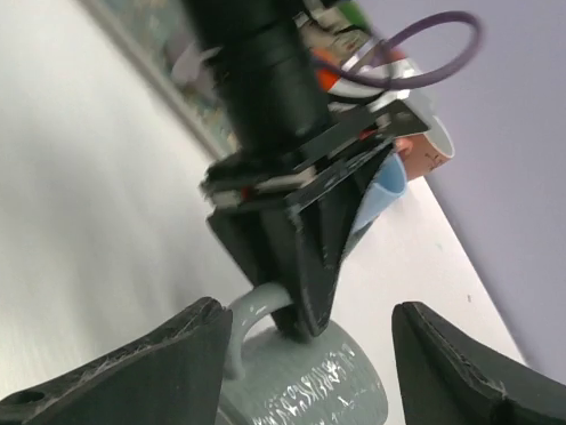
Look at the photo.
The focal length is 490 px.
**Question:** gripper close to the handle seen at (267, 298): should it move right or left to back off?
a. right
b. left
**Answer:** a. right

**Question:** Would the grey mug be close enough for the gripper if its fingertips can move just 82mm?
a. No
b. Yes
**Answer:** a. No

**Question:** Would the fingertips stop short of being level with the handle if the gripper moved 100mm the way it points?
a. No
b. Yes
**Answer:** a. No

**Question:** To get the handle to the grey mug, which way does it have to go in the frame: down or up?
a. down
b. up
**Answer:** a. down

